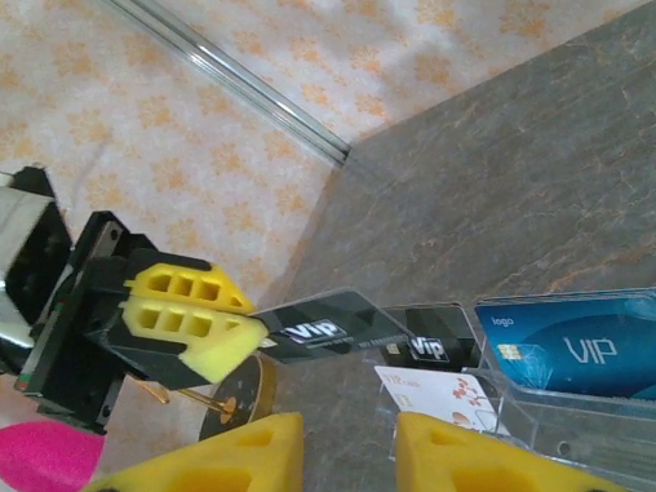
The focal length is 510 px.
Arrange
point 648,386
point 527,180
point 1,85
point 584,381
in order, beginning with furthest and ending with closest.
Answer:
point 1,85 → point 527,180 → point 584,381 → point 648,386

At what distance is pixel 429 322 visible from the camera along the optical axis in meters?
0.28

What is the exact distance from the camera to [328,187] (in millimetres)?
890

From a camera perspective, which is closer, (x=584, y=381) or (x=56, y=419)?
(x=584, y=381)

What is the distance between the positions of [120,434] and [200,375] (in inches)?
21.85

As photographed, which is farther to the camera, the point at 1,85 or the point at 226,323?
the point at 1,85

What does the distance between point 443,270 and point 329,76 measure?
39.1cm

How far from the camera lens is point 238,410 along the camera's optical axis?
2.076 feet

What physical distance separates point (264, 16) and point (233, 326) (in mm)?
557

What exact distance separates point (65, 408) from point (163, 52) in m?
0.67

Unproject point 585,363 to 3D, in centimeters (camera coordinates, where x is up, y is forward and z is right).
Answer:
(-4.9, 20.7, 10.8)

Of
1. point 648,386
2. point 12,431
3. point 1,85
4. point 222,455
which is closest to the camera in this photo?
point 222,455

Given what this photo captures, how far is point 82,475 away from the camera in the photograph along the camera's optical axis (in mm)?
594

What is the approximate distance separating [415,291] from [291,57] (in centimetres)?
42.3

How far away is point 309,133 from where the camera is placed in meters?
0.86

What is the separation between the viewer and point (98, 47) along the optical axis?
0.73m

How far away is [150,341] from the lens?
0.23 metres

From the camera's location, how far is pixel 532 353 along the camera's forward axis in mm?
227

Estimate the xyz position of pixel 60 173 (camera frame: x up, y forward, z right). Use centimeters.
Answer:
(9.8, 69.5, -36.2)

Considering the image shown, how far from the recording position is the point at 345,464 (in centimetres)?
44.3

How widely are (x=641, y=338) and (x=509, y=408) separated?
3.39 inches

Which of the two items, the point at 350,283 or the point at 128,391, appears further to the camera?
the point at 128,391

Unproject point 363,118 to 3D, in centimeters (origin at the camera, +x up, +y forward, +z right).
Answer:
(20.0, 78.9, 5.6)
